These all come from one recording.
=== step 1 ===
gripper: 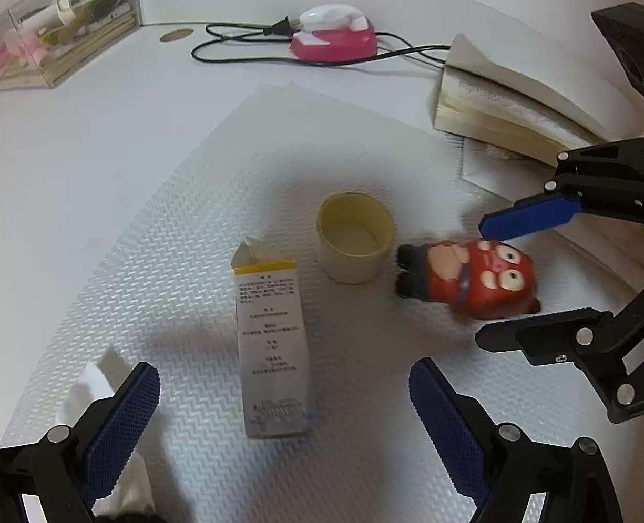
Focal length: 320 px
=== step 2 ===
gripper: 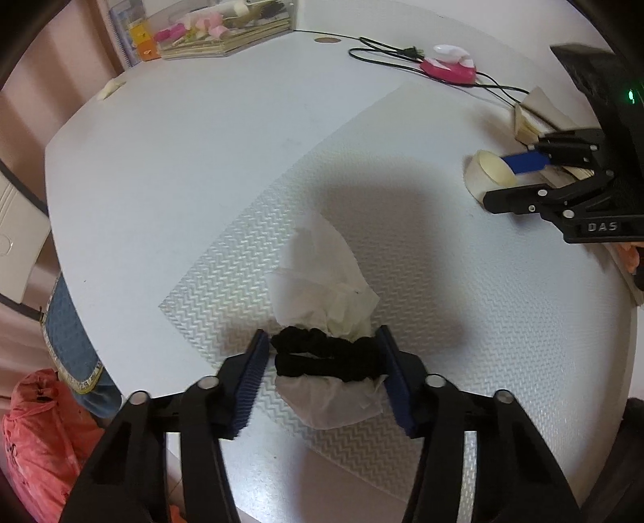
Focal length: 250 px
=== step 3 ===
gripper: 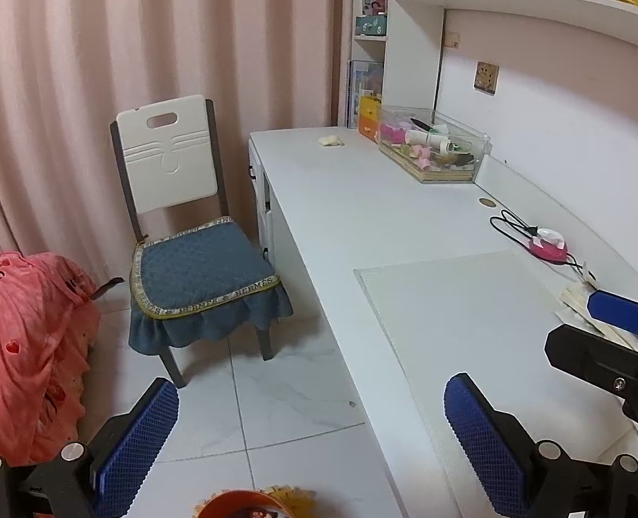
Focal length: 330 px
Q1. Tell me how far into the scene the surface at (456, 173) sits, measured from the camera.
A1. 31.4 inches

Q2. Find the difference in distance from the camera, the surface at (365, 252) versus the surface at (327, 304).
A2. 3.9 inches

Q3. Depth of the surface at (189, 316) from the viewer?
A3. 33.3 inches

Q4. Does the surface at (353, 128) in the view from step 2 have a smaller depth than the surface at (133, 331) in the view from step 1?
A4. No

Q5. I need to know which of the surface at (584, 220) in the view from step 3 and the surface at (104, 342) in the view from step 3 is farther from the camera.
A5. The surface at (104, 342) in the view from step 3

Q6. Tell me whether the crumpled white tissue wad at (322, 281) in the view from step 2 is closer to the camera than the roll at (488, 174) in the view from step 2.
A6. Yes

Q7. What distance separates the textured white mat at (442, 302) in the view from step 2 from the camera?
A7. 4.9 inches

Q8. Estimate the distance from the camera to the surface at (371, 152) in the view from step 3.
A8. 37.5 inches

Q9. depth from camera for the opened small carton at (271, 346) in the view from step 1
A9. 4.1 inches

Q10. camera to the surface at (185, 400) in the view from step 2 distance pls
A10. 2.5 inches

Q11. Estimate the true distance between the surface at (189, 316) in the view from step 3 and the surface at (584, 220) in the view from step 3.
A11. 38.7 inches

